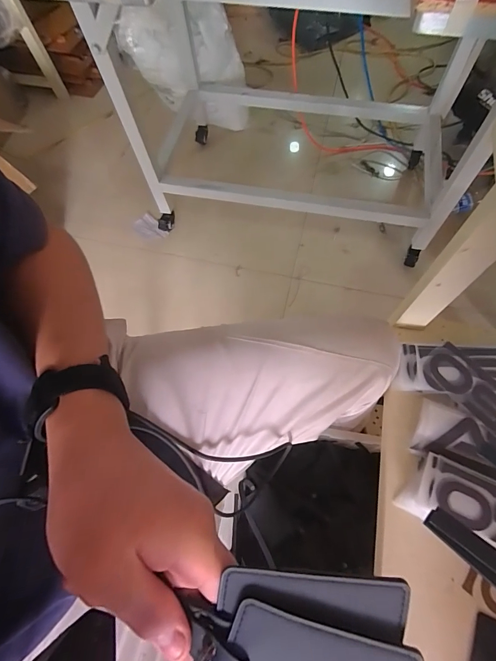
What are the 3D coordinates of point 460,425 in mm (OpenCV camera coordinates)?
(327, 139, 505)

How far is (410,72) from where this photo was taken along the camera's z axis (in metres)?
1.450

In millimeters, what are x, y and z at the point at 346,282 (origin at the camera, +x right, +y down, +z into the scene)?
(332, -167, 1087)

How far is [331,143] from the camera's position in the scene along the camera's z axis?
135.6 cm

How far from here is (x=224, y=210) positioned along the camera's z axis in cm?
119.5

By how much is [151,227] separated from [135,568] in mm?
1170

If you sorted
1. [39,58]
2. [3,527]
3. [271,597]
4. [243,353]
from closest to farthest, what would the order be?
1. [271,597]
2. [3,527]
3. [243,353]
4. [39,58]

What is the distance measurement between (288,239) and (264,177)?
0.334 meters

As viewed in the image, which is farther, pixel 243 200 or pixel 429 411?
pixel 243 200

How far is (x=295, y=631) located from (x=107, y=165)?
156.9 cm

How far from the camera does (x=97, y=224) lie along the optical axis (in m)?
1.211

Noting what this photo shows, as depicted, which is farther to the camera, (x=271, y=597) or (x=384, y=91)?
(x=384, y=91)

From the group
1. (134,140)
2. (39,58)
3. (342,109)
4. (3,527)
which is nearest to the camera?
(3,527)

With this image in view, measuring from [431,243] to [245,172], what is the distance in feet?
2.471

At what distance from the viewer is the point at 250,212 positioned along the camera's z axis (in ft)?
3.877

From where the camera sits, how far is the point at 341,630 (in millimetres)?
177

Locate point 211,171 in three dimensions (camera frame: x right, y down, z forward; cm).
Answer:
(-13.6, -64.5, 132.6)

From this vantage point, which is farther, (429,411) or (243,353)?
(429,411)

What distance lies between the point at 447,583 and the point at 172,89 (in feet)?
5.020

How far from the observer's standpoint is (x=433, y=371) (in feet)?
1.762

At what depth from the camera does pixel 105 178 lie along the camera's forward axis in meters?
1.355

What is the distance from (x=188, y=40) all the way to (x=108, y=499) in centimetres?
135.9

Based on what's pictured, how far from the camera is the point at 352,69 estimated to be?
1471mm
